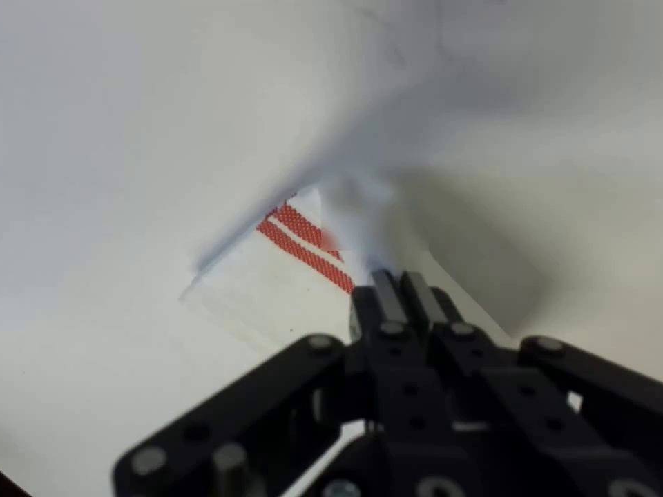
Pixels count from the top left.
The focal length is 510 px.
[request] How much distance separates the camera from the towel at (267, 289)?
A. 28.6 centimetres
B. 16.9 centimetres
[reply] A. 28.6 centimetres
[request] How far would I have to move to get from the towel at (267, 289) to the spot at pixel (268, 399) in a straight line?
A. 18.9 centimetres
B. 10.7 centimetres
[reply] A. 18.9 centimetres
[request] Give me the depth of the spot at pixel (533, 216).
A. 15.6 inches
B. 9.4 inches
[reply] B. 9.4 inches
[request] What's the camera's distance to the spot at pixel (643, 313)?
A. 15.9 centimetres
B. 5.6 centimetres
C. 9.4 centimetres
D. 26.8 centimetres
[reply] D. 26.8 centimetres
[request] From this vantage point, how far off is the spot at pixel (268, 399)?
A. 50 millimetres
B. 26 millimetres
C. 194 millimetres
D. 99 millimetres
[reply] D. 99 millimetres
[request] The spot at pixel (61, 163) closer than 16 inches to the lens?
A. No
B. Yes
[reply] B. Yes
